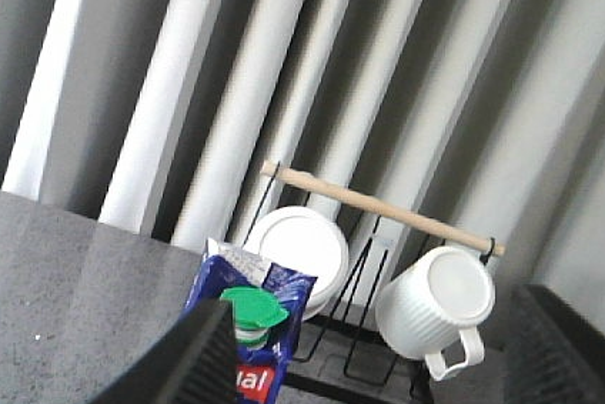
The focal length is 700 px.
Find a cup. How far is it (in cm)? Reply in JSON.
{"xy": [433, 307], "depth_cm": 60.2}
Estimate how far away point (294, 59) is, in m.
0.77
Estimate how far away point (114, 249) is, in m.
0.74
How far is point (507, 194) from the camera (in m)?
0.83
